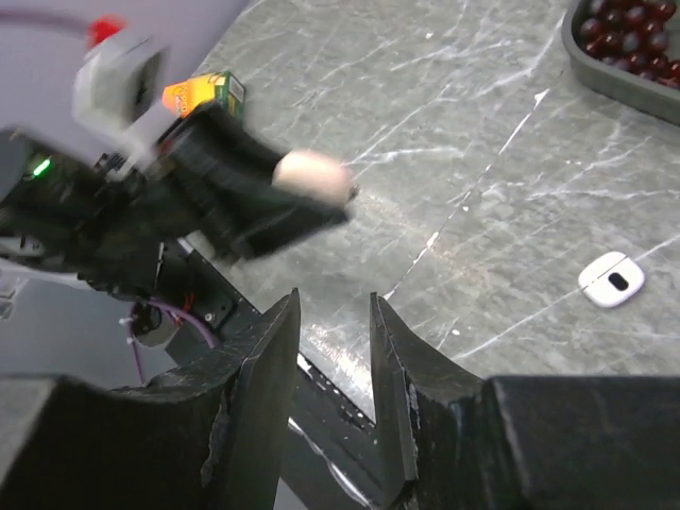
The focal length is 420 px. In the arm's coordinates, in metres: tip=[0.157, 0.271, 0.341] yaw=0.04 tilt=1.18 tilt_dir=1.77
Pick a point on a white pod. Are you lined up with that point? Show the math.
White pod: pixel (310, 174)
Going straight down, the gripper lands at: (452, 349)
Error right in the picture ≈ -0.060 m
Error up in the picture ≈ 0.107 m
Picture right, in the arm's axes = (cos(yaw), sin(yaw)) = (cos(0.04), sin(0.04)) = (0.999, 0.040)
Picture up, in the arm's axes = (-sin(yaw), cos(yaw)) = (-0.040, 0.999)
Move = error right * picture right + error up * picture up = -0.060 * (0.999, 0.040) + 0.107 * (-0.040, 0.999) = (-0.064, 0.104) m
Target = tip + move = (0.157, 0.271) + (-0.064, 0.104) = (0.093, 0.375) m
Length of the move = sqrt((-0.064)^2 + 0.104^2) = 0.122 m
Lined up (within 0.02 m)? 0.122 >= 0.02, so no
